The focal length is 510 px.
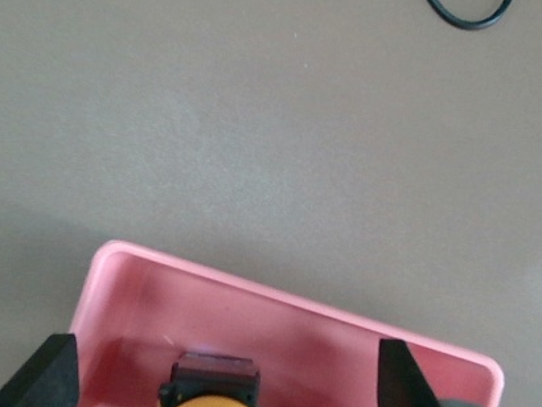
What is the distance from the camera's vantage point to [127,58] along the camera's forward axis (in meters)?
0.243

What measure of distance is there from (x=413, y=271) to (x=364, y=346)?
0.043 meters

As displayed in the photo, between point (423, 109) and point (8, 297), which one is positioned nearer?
point (8, 297)

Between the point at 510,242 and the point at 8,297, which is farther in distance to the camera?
the point at 510,242

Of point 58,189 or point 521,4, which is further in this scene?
point 521,4

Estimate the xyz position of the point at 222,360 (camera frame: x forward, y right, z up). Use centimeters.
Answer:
(22.8, -2.1, -6.8)

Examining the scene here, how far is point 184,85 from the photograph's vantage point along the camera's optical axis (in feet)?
0.804

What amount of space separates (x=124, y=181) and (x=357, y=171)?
0.112 m

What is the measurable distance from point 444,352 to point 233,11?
181 mm

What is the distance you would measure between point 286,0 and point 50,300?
183 millimetres

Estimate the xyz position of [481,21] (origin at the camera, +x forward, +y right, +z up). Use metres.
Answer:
(0.258, 0.109, 0.094)

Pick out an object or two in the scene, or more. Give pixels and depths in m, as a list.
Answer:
- light pink box (290,328): 0.241 m

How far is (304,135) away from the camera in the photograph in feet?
0.817

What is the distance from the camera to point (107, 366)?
0.227 meters

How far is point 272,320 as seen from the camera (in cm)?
24.0

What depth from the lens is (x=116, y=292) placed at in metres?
0.205

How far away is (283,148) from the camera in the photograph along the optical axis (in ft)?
0.813

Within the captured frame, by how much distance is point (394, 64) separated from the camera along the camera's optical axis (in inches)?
10.05
